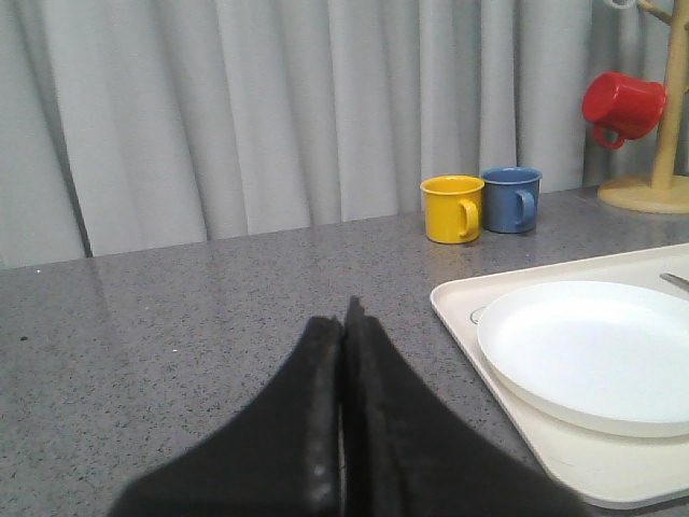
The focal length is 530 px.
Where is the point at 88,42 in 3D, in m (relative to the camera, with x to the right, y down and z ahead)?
(-0.306, -0.229, 0.636)

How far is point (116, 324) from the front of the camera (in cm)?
54.0

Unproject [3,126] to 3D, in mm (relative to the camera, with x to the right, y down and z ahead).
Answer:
(-420, -133, 654)

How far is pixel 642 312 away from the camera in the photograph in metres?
0.454

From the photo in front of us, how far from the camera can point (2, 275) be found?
27.66 inches

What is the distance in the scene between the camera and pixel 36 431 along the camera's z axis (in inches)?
15.53

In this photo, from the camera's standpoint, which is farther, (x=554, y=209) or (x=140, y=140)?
(x=554, y=209)

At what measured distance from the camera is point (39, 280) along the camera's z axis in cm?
67.1

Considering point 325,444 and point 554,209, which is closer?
point 325,444

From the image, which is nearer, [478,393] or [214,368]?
[478,393]

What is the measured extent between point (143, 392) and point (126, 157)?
0.368 meters

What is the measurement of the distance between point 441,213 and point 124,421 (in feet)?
1.369

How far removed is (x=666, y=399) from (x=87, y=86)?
26.50 inches

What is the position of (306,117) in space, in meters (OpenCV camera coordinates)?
(-0.054, -0.162, 0.735)

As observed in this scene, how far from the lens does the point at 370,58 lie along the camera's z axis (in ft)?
2.342

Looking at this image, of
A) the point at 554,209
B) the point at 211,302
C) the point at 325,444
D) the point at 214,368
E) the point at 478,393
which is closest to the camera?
the point at 325,444

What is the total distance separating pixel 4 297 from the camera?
629 mm

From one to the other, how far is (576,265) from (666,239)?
0.497ft

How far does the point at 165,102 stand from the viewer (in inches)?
26.70

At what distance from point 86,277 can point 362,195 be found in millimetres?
383

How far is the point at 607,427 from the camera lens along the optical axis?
329mm

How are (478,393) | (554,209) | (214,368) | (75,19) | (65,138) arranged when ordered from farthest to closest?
(554,209), (65,138), (75,19), (214,368), (478,393)

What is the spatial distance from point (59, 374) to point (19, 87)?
0.380 meters
